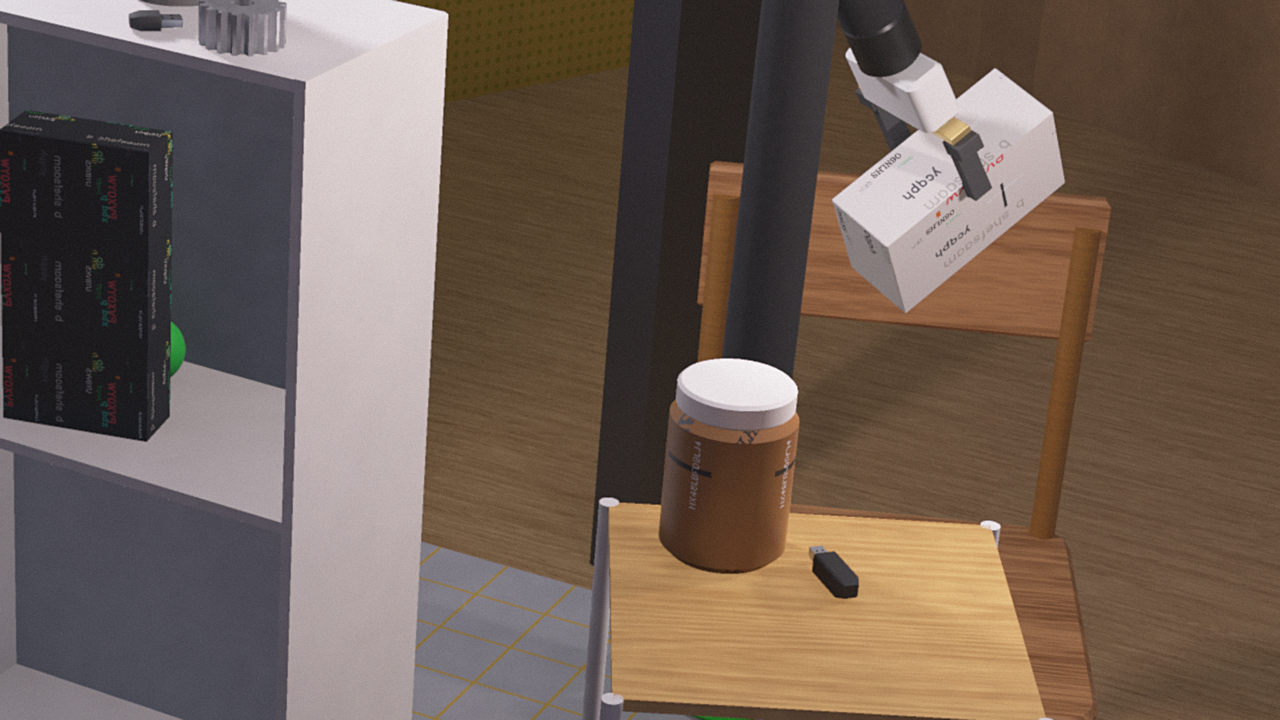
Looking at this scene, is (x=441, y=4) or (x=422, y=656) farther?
(x=441, y=4)

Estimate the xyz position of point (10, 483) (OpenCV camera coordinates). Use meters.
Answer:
(-0.426, 0.084, 1.891)

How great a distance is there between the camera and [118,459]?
1660mm

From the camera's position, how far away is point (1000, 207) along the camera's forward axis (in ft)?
7.100

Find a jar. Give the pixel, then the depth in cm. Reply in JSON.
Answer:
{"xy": [729, 466], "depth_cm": 151.0}

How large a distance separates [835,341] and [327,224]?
3179 mm

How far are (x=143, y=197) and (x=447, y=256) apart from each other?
3285mm

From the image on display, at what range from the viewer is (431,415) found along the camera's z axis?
169.34 inches

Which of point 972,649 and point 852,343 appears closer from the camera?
point 972,649

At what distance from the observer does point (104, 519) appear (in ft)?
6.137

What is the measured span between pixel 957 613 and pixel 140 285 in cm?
51.5

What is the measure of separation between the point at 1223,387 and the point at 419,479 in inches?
122.23

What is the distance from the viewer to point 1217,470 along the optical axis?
14.239 ft

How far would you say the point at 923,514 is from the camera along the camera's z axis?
412.1cm

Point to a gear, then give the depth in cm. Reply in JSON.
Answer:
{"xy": [242, 26], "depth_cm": 152.0}

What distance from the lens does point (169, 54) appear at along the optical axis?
1.524 m

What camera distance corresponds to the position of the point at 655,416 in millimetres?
3804

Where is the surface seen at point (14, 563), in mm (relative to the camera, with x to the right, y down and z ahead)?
(-430, 140, 1919)

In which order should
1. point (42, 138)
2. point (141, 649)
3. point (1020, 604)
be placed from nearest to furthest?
point (42, 138)
point (141, 649)
point (1020, 604)
